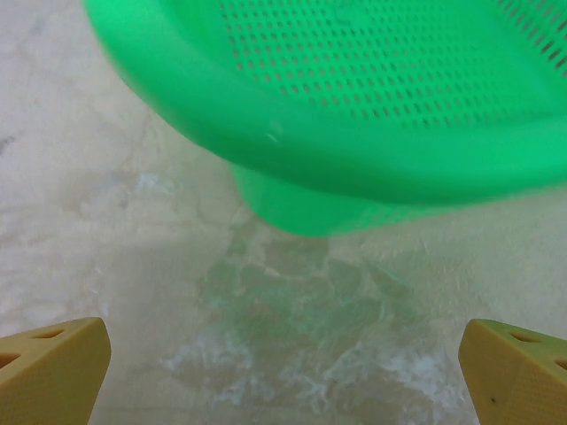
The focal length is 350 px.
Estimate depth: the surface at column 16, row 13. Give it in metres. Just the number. 0.21
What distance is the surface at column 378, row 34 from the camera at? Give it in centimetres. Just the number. 23
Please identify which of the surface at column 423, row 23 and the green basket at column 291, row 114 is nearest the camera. green basket at column 291, row 114
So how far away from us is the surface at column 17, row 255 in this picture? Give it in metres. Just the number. 0.13
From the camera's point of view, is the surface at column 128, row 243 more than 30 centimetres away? no
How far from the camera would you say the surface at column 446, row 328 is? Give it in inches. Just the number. 5
